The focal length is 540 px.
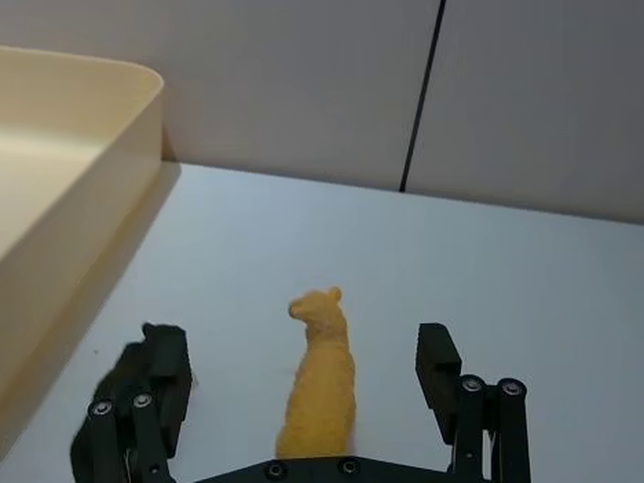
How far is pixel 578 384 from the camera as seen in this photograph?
32.3cm

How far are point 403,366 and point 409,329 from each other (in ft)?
0.11

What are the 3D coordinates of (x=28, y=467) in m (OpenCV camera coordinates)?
(-0.130, 0.100, 0.232)

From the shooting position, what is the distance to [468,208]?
471mm

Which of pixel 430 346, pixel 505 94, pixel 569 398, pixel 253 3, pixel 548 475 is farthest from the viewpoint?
pixel 505 94

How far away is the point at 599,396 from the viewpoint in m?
0.32

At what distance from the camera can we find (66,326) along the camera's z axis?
298 mm

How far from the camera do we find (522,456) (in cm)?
14.0

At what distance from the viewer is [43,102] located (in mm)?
437

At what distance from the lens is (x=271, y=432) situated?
26.6 centimetres

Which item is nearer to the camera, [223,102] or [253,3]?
[253,3]

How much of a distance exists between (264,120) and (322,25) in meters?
0.09

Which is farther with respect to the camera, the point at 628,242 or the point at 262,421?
the point at 628,242

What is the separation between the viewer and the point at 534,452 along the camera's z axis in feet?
0.92

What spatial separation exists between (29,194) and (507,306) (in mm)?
358

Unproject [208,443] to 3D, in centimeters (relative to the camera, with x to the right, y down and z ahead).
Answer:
(-5.4, 9.6, 25.6)

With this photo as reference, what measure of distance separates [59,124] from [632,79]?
46.7 cm
